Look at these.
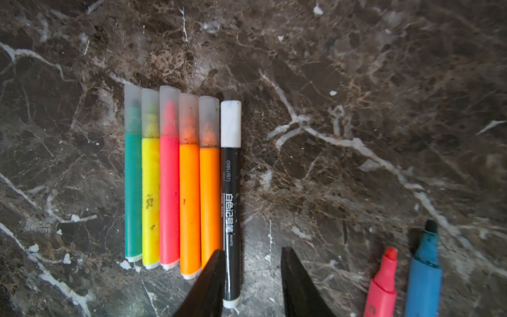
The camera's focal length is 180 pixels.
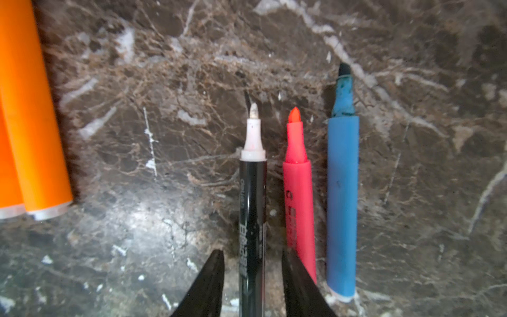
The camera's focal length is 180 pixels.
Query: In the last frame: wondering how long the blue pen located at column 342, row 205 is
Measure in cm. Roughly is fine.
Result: 12
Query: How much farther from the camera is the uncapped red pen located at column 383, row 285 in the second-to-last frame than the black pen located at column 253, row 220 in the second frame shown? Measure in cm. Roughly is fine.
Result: 3
